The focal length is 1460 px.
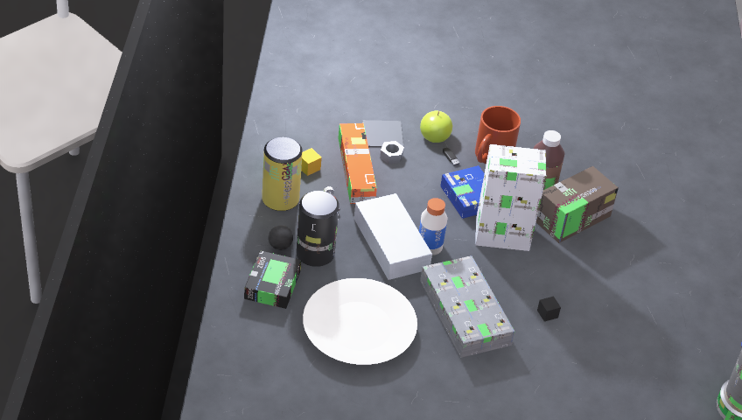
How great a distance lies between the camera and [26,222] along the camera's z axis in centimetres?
335.9

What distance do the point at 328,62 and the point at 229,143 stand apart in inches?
47.07

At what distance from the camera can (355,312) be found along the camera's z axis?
2.404m

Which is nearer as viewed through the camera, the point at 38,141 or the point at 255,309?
the point at 255,309

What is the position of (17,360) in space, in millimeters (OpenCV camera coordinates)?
(-827, 354, 3422)

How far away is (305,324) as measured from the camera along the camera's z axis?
2359 mm

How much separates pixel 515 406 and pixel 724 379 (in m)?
0.357

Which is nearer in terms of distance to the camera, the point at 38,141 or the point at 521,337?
the point at 521,337

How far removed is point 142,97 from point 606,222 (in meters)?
0.855

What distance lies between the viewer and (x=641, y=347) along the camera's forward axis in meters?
2.406

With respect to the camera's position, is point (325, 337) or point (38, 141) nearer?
point (325, 337)

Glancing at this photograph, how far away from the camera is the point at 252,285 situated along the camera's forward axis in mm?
2394

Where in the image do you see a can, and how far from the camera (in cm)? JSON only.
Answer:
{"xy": [317, 228], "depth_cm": 240.8}

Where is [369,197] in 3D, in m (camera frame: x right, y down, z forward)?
(-0.002, -0.022, 2.587)

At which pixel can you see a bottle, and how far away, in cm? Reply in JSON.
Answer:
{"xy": [434, 225], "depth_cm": 246.8}

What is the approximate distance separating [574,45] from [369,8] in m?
0.426

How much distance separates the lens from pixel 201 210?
3.663 meters

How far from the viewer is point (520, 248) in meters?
2.540

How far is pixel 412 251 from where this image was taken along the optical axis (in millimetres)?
2465
